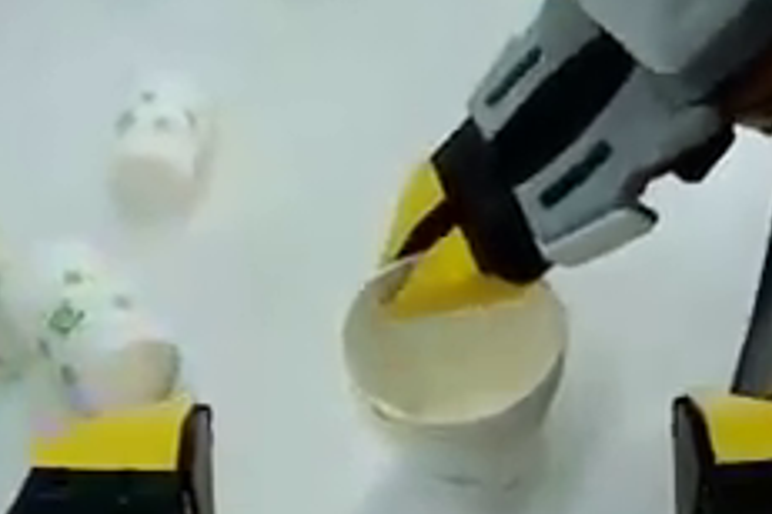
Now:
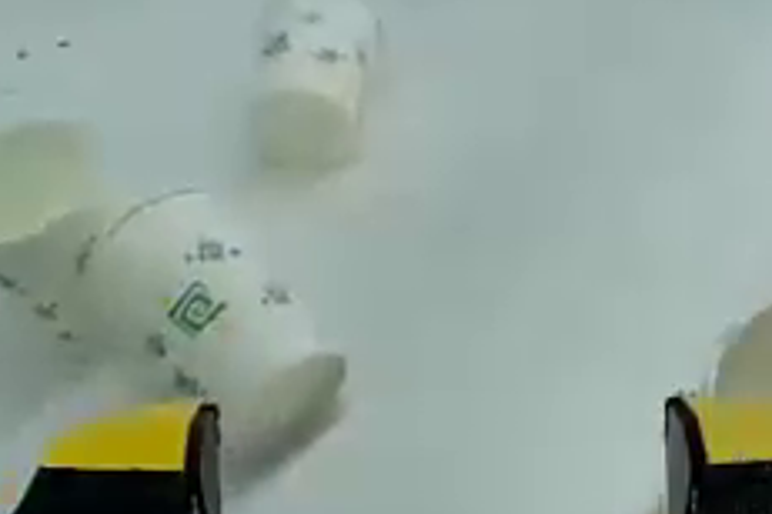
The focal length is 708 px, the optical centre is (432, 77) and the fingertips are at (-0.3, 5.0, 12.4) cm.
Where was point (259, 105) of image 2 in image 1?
[116, 169]
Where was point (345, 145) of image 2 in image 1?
[187, 192]
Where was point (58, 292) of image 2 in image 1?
out of view
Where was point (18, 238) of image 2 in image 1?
out of view
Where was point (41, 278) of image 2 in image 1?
out of view
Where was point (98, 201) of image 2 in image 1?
out of view
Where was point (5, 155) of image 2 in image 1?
out of view
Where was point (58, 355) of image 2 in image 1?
out of view
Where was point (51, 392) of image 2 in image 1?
out of view
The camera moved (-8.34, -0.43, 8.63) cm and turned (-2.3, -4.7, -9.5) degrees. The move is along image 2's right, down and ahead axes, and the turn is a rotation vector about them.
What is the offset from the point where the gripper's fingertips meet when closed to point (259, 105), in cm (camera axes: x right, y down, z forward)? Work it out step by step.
In image 1: (116, 169)
Lens distortion: too large to triangulate
Depth: about 33.9 cm
Right of the camera: about -8.5 cm
Down from the camera: about 1.4 cm
Offset = (right, down, depth) - fingertips = (-8.5, 1.4, 33.9) - (-0.3, 5.0, 12.4) = (-8.2, -3.6, 21.5) cm
Between the fingers? no
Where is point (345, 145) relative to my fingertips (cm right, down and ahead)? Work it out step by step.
In image 1: (187, 192)
Lens distortion: too large to triangulate
Depth: about 35.3 cm
Right of the camera = (x - centre x) * depth / focal length = (345 - 432) * 35.3 / 708 = -4.3 cm
Down from the camera = (y - centre y) * depth / focal length = (145 - 77) * 35.3 / 708 = 3.4 cm
Offset = (right, down, depth) - fingertips = (-4.3, 3.4, 35.3) - (-0.3, 5.0, 12.4) = (-4.0, -1.6, 22.9) cm
Between the fingers? no
